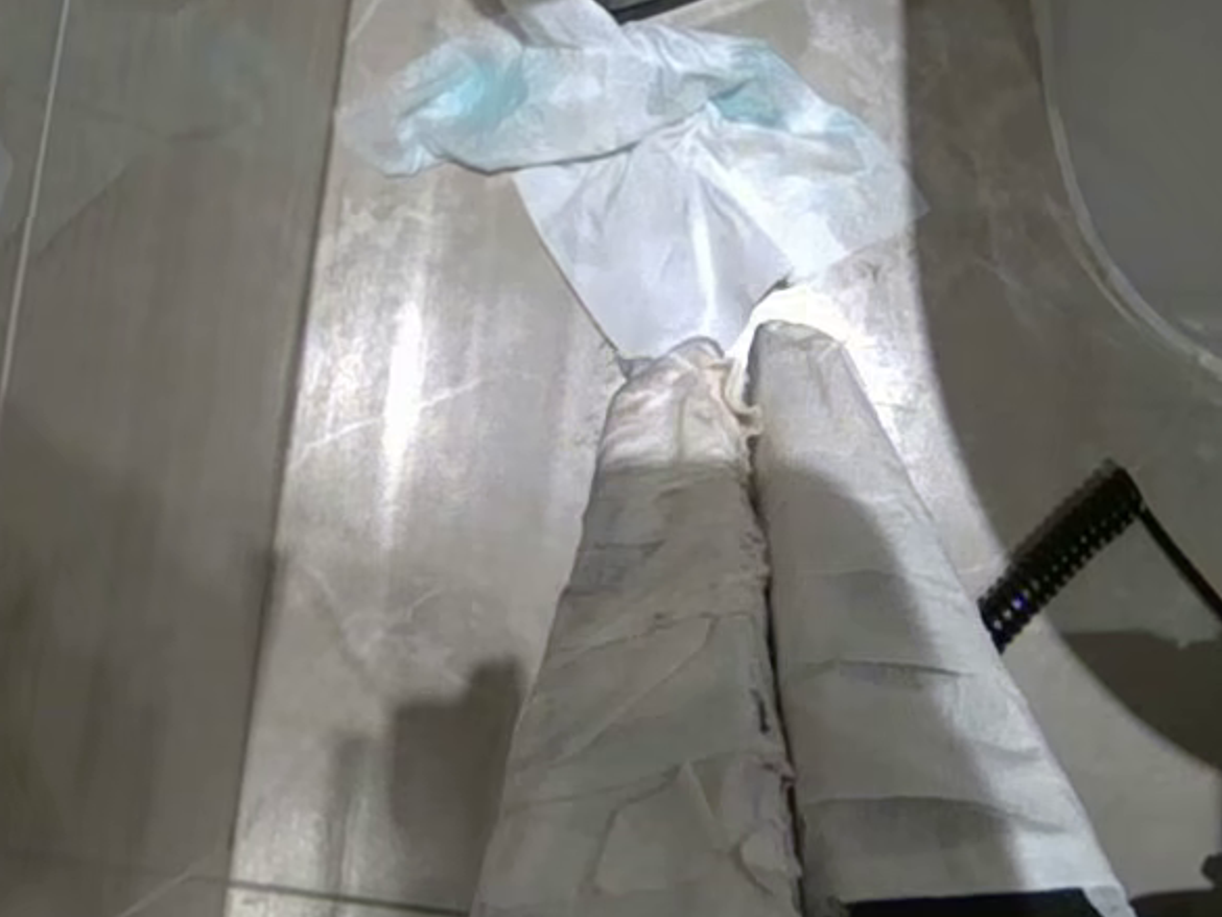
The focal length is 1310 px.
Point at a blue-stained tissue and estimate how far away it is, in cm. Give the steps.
Position in the image: (627, 130)
Endpoints: (477, 31), (801, 281)
Apparent span = sqrt((801 - 477)^2 + (281 - 31)^2) = 409 px
Actual span: about 20.3 cm
Distance from the camera = focal length * actual span / apparent span = 1310 * 20.3 / 409 = 65.0 cm
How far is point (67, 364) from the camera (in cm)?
40.9
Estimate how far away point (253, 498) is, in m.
0.590
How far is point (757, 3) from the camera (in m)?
0.653
